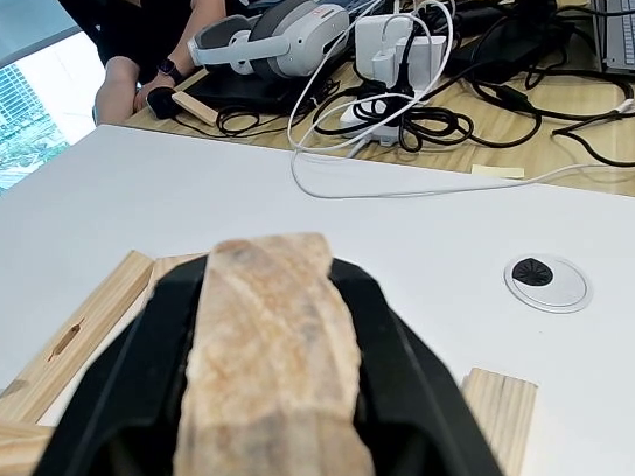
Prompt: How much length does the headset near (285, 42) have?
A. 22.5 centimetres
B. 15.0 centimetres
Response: A

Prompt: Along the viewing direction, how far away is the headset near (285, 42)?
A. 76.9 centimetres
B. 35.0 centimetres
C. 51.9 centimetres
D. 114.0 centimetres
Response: C

